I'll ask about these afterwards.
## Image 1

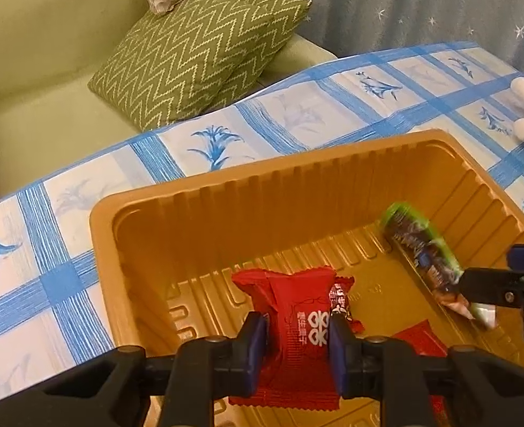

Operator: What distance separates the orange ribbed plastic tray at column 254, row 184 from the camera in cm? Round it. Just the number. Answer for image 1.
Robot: 25
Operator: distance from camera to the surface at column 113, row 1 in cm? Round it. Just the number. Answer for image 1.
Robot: 92
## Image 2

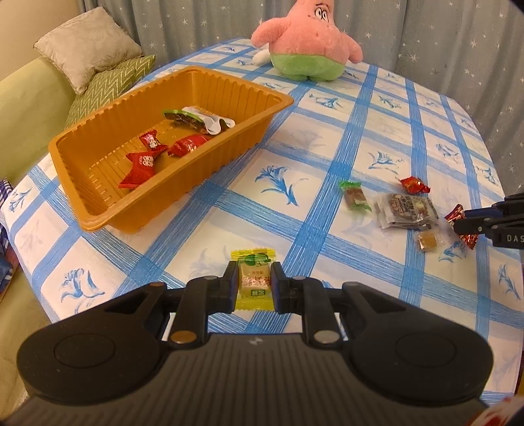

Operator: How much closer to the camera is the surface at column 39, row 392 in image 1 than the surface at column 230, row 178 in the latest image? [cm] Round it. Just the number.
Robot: 22
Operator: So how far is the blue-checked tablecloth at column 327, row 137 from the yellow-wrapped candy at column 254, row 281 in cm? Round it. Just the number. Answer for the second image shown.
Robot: 27
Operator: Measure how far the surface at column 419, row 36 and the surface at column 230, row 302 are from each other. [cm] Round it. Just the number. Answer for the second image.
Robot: 88
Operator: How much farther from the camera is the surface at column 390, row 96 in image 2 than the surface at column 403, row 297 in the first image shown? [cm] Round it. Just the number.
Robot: 19
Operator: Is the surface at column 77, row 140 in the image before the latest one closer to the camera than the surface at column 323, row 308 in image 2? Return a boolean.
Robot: False
